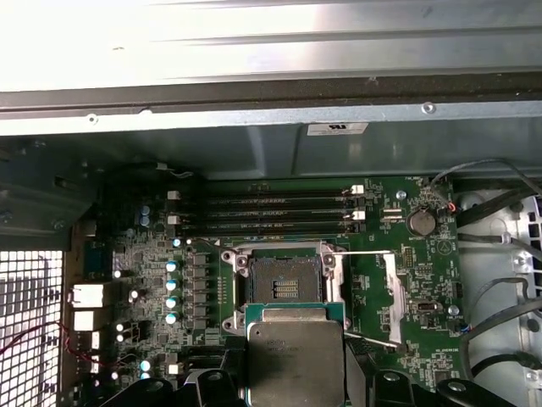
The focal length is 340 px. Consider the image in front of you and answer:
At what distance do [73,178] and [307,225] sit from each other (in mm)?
173

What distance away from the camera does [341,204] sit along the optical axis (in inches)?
10.87

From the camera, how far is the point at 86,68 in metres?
0.327

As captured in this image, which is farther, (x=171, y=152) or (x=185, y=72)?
(x=185, y=72)

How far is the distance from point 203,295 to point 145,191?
0.334ft

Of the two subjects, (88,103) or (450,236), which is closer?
(88,103)

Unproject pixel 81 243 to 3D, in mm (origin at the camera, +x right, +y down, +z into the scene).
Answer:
(-151, 28, 264)

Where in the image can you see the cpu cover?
[394,297]

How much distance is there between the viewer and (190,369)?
261 millimetres

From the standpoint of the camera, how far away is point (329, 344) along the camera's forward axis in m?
0.143

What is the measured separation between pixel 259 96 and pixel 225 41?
226 millimetres

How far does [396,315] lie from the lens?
26.8 cm

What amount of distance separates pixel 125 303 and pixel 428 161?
0.263m

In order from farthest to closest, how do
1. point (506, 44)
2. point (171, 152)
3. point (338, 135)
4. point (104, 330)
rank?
point (506, 44), point (104, 330), point (171, 152), point (338, 135)

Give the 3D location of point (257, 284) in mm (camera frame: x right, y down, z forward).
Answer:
(-11, 62, 272)

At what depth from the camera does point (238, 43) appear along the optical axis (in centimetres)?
32.5

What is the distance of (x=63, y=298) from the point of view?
24.3 centimetres

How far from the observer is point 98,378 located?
260 millimetres
